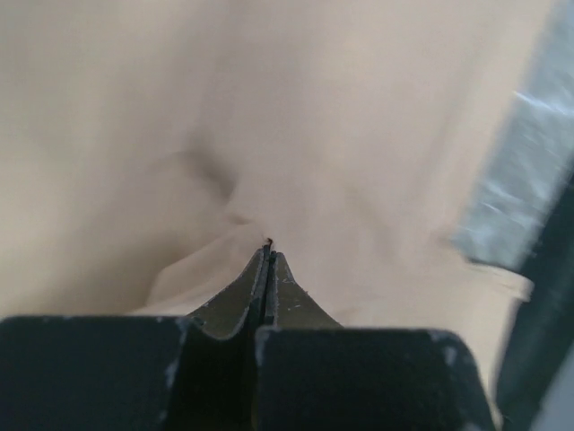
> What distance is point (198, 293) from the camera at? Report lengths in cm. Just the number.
21.1
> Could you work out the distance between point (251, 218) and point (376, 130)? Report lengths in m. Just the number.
0.099
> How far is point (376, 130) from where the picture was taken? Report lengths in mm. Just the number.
229
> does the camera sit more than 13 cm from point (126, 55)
Yes
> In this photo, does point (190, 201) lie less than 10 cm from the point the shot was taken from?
No
